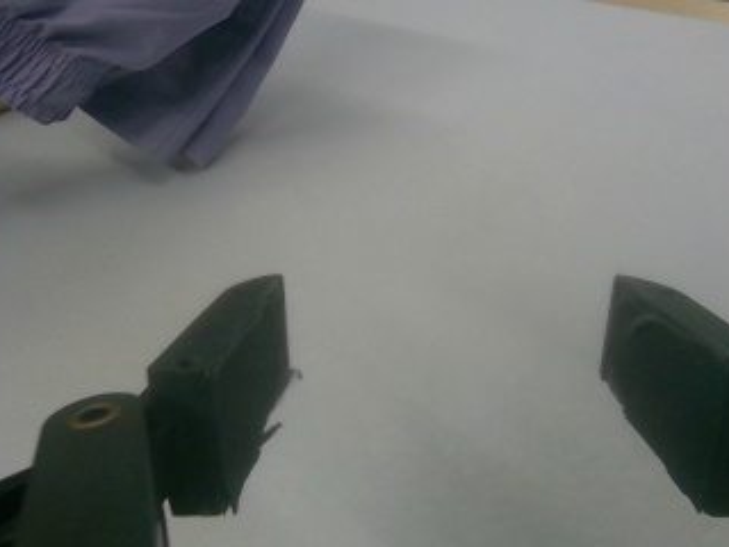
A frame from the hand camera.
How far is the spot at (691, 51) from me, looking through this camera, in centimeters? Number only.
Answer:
29.8
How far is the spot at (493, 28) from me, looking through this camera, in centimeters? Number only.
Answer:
36.1
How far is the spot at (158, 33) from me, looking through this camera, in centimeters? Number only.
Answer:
24.1
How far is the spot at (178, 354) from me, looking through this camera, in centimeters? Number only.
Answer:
7.4
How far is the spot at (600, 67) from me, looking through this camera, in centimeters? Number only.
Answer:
30.0
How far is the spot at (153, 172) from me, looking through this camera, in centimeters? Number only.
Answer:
29.1
